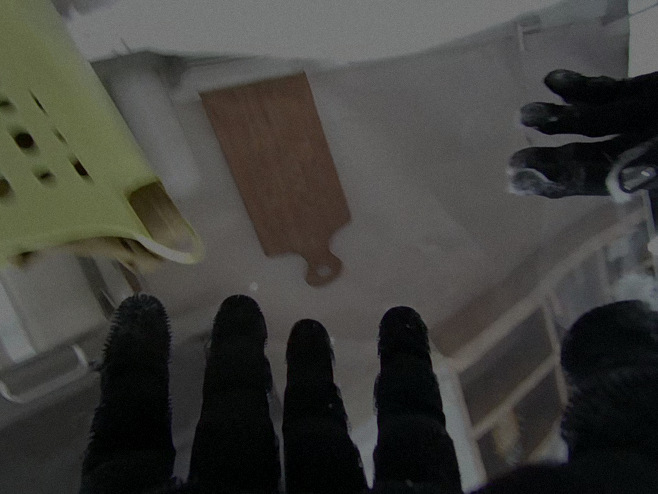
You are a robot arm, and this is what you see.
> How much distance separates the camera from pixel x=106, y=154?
It's about 6.4 inches away.
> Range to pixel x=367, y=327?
Pixel x=367, y=327 sits about 23.8 inches away.
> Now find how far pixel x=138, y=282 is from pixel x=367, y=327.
13.5 inches or so.
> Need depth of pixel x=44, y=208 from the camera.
That's 5.8 inches.
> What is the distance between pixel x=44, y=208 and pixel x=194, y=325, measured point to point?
Roughly 14.0 inches.
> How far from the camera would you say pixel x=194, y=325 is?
I'd say 18.9 inches.
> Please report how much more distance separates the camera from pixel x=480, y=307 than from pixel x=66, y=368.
Just about 12.4 inches.
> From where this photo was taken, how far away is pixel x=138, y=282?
I'd estimate 17.7 inches.
